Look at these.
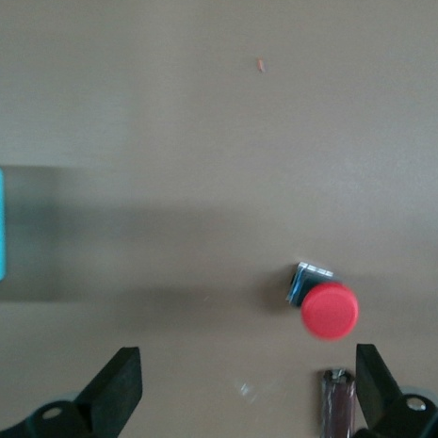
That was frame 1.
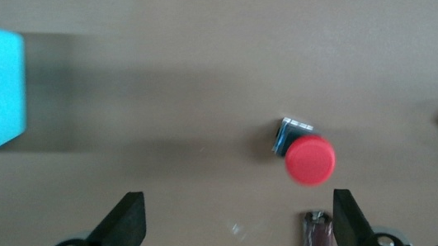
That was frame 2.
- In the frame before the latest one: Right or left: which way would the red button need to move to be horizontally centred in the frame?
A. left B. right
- A
